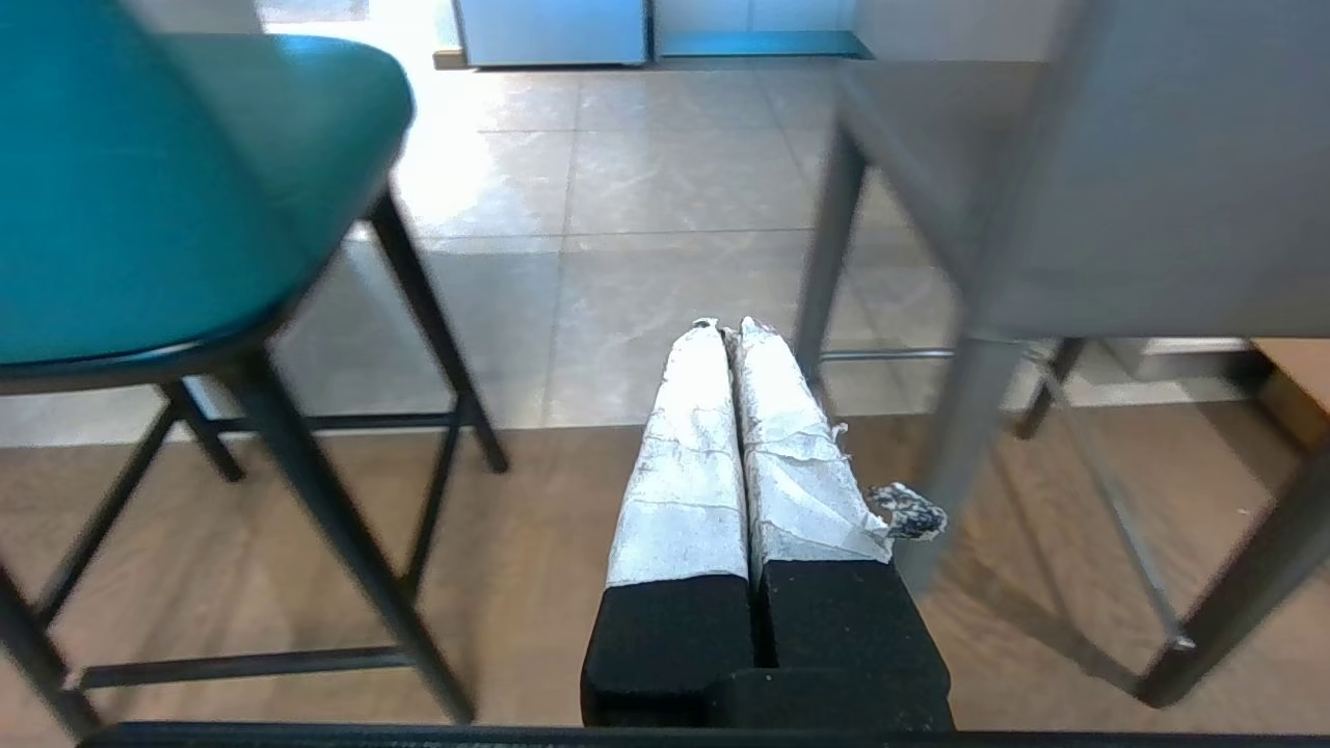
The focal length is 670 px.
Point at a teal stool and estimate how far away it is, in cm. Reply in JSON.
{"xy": [201, 149], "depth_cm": 34.1}
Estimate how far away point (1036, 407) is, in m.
1.043
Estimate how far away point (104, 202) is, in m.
0.322
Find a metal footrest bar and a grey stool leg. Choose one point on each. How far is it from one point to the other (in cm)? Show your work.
Metal footrest bar: pixel (357, 658), depth: about 66.9 cm
Grey stool leg: pixel (251, 380), depth: about 45.8 cm
Offset in the image plane: about 28.0 cm
Depth offset = 66.9 - 45.8 = 21.1 cm
Total distance = sqrt(offset in the image plane^2 + depth offset^2) = sqrt(28.0^2 + 21.1^2) = 35.1 cm
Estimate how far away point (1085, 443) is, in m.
0.876
